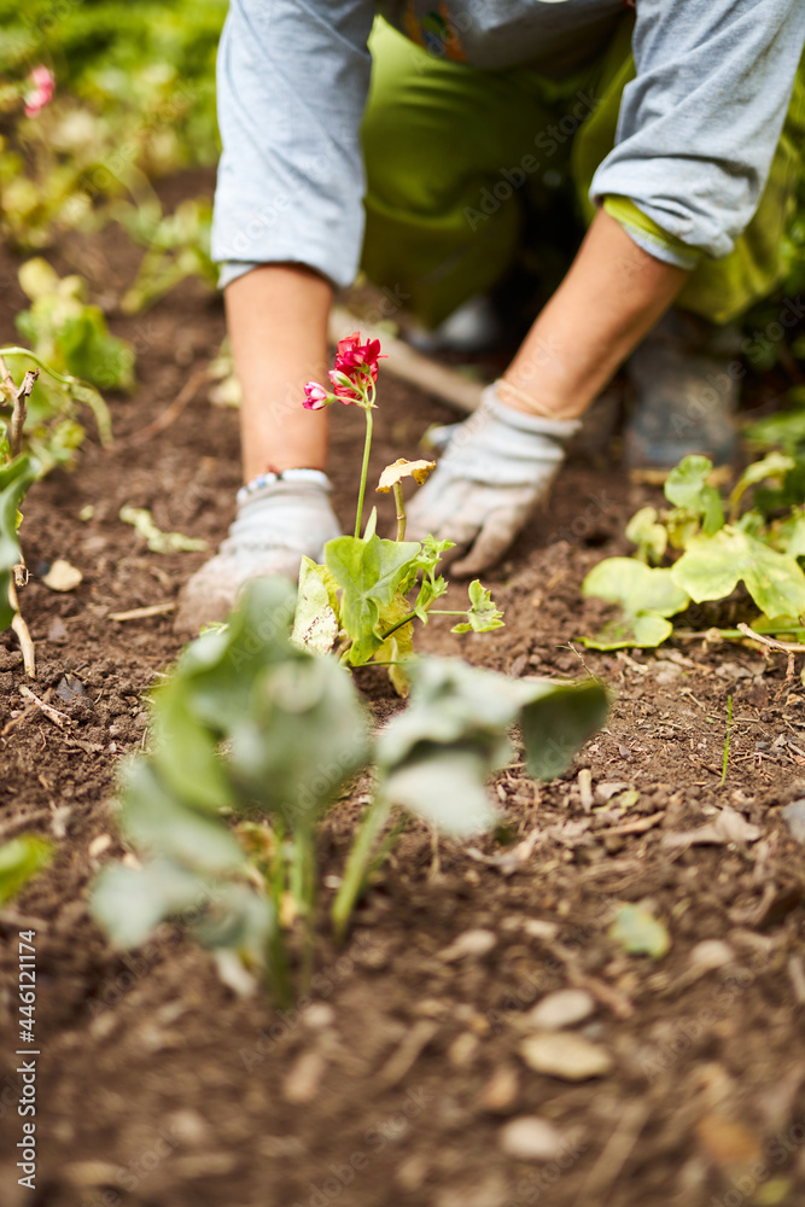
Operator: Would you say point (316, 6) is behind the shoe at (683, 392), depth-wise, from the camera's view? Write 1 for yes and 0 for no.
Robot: 0
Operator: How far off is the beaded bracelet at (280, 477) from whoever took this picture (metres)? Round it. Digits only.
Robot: 0.91
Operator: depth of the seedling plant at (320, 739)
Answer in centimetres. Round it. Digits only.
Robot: 54
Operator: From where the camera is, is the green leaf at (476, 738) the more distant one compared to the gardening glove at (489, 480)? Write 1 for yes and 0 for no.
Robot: 0
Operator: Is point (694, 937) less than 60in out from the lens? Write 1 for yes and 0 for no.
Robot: 1
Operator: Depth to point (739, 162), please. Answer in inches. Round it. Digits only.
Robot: 33
